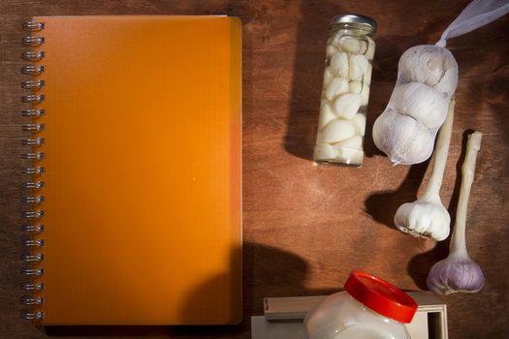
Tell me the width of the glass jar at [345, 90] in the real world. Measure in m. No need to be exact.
0.03 meters
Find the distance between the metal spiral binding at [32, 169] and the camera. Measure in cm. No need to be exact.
57 centimeters
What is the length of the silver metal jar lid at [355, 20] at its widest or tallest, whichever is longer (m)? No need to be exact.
0.03 meters
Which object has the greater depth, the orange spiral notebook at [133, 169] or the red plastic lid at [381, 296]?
The orange spiral notebook
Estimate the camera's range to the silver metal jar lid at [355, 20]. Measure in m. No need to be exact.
0.54 meters
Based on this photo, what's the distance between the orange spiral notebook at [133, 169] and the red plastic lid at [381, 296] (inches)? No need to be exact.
8 inches
